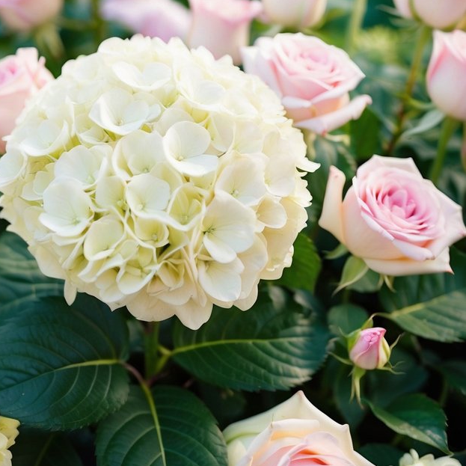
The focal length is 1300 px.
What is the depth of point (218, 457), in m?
0.732
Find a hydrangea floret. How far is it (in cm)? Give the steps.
Location: (156, 181)
Edge pixels: (9, 143), (304, 216)
Size in the image = √((304 - 9)² + (216 - 143)²) = 304 px
Real size ≈ 16.0 cm
Distance = focal length · real size / size in the image = 1300 · 16.0 / 304 = 68.4 cm
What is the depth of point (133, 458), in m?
0.736
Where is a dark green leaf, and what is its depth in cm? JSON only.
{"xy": [165, 465], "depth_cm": 73.5}
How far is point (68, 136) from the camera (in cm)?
69.2
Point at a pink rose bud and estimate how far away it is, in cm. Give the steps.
Location: (393, 218)
Edge pixels: (326, 187), (452, 244)
Size in the image = √((452 - 326)² + (244 - 187)²) = 138 px
Real size ≈ 8.0 cm
Distance = focal length · real size / size in the image = 1300 · 8.0 / 138 = 75.4 cm
